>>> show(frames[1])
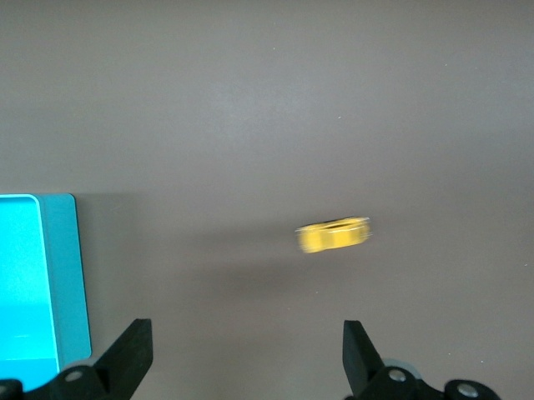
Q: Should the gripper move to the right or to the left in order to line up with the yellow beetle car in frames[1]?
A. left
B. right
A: B
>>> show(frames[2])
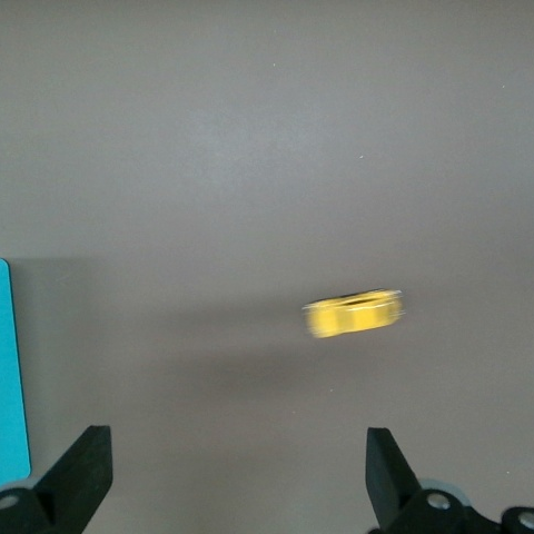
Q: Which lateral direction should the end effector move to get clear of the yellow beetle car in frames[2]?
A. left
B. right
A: A
